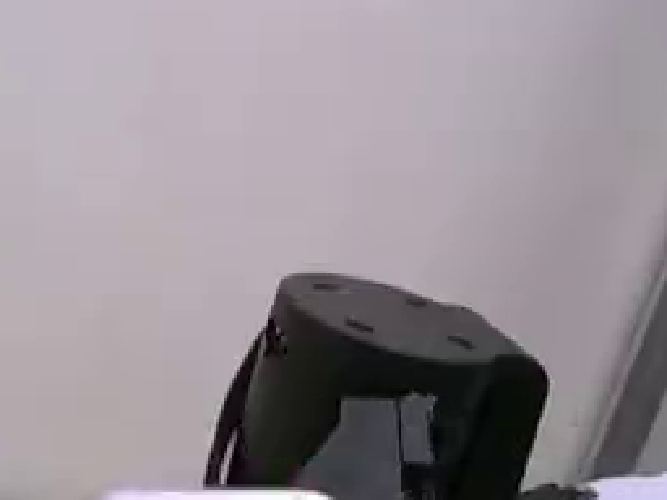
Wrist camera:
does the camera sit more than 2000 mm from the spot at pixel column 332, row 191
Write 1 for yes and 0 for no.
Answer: 0
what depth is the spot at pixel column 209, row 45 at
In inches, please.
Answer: 34.6 in.
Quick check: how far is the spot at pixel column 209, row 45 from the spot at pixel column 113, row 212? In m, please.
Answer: 0.169 m.
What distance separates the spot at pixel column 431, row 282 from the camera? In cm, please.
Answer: 92.7 cm.
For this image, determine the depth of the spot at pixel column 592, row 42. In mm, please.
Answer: 880 mm.
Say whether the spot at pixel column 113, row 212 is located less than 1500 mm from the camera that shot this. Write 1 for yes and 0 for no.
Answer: 1
